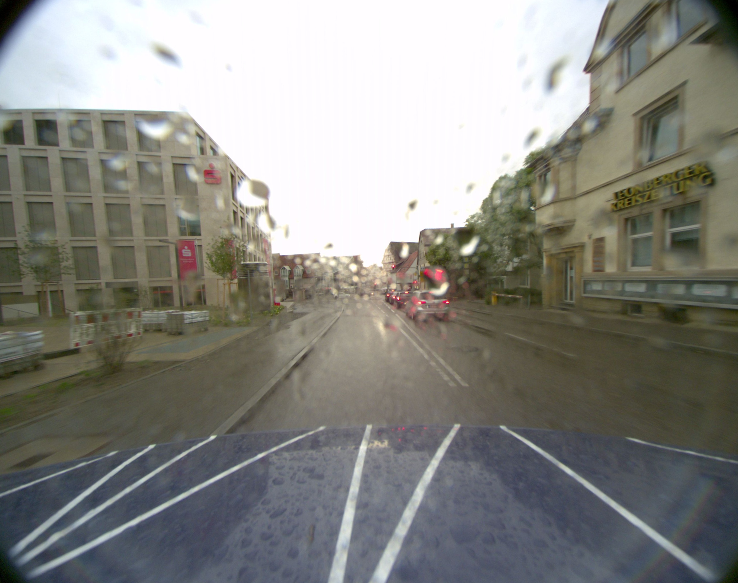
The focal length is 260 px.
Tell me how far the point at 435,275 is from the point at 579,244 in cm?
2664

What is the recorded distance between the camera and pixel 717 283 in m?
6.79

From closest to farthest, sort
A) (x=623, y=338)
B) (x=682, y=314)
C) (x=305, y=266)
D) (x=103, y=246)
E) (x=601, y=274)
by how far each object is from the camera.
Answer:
(x=623, y=338), (x=682, y=314), (x=601, y=274), (x=103, y=246), (x=305, y=266)

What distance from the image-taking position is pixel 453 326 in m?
10.8

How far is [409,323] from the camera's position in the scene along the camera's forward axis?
1236cm

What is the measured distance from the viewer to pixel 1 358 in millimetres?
4951

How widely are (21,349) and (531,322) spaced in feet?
50.8

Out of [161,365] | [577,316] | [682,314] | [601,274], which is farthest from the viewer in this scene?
[577,316]

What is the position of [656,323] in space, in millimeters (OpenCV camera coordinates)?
(9422, 1060, 8466)

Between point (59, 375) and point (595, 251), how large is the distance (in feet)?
56.4

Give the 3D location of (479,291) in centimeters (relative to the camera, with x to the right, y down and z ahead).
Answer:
(1860, 11, 4359)

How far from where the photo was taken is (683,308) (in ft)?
25.2

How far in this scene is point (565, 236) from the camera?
40.8ft

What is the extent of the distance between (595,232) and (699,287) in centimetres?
417

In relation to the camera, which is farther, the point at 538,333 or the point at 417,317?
the point at 417,317

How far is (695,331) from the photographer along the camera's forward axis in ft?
23.9

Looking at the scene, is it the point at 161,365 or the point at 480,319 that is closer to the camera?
the point at 161,365

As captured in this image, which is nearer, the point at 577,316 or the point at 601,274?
the point at 601,274

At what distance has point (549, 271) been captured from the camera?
13459 mm

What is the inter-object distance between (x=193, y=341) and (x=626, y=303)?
15.6m

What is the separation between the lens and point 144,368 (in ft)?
18.0

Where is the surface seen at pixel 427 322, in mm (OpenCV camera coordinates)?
(2743, 1481, 12109)

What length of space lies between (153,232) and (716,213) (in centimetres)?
3395
